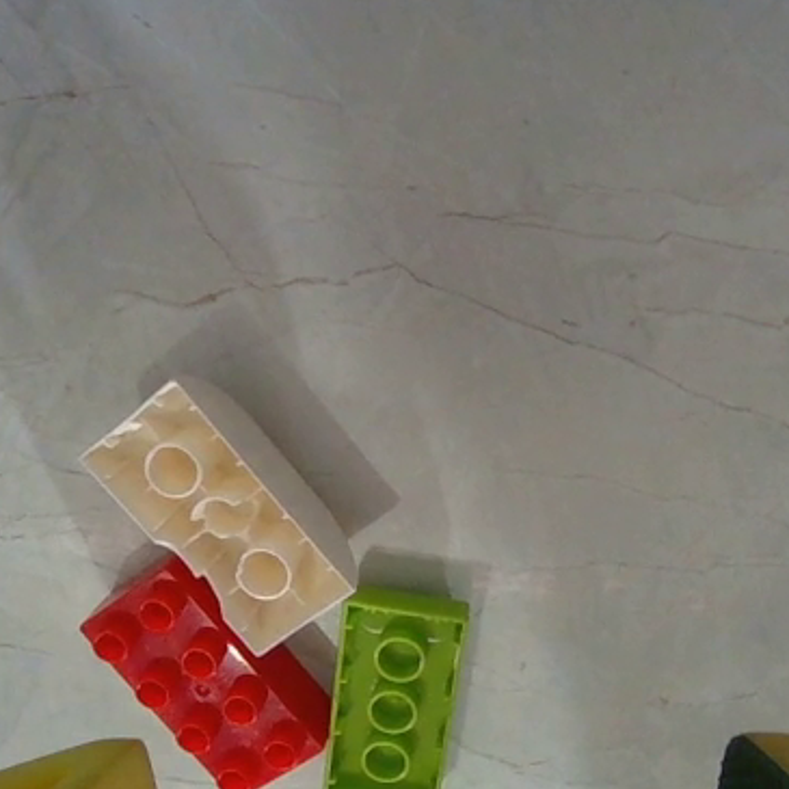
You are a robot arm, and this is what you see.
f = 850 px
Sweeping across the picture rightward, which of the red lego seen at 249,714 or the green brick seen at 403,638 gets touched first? The red lego.
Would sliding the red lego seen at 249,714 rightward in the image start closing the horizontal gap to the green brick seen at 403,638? Yes.
